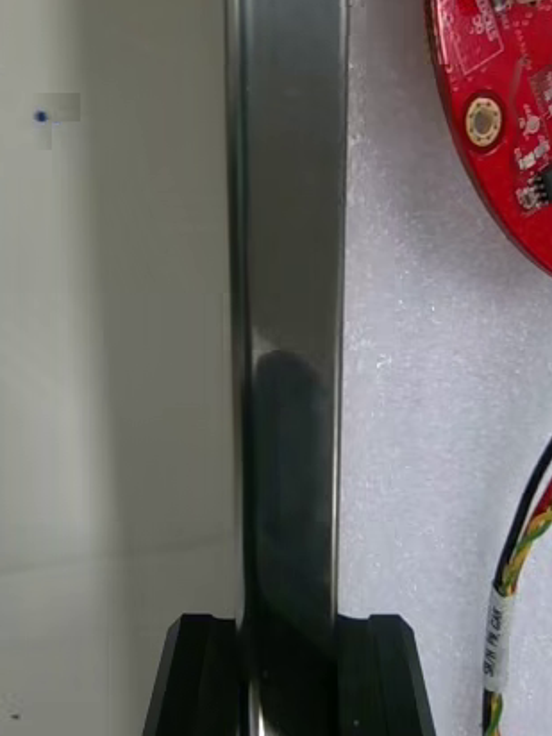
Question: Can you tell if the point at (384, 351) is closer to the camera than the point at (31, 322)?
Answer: Nope.

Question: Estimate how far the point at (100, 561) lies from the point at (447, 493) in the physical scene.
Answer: 0.085m.

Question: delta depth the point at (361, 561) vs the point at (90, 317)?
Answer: 0.045m.

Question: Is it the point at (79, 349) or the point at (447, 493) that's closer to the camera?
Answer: The point at (79, 349).

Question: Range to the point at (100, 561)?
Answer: 0.157m.

